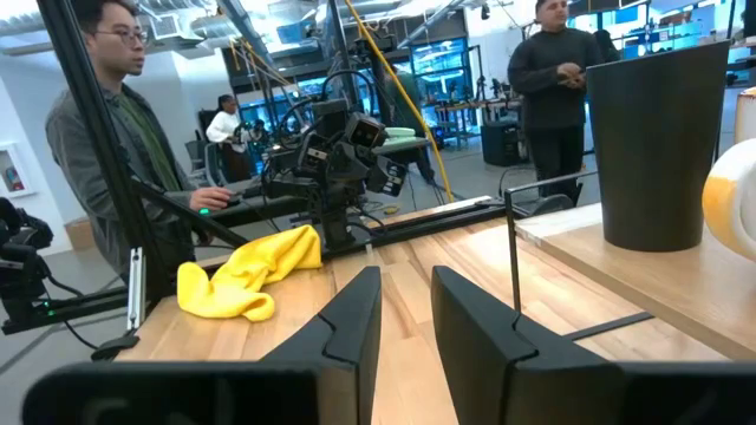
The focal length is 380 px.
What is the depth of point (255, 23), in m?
4.855
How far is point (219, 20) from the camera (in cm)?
478.4
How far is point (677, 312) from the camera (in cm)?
20.4
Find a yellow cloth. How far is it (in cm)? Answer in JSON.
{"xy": [221, 296], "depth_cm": 63.6}
